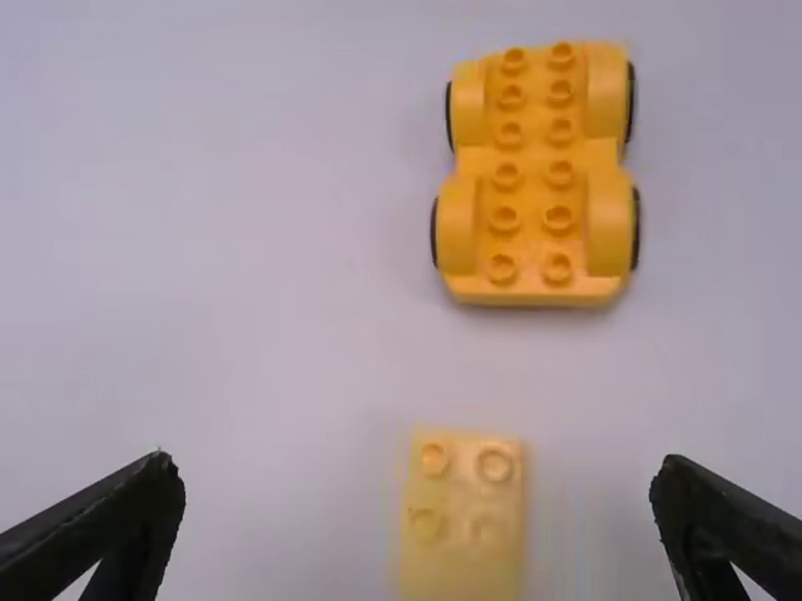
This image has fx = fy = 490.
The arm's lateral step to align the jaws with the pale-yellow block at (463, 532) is 12 mm to the right.
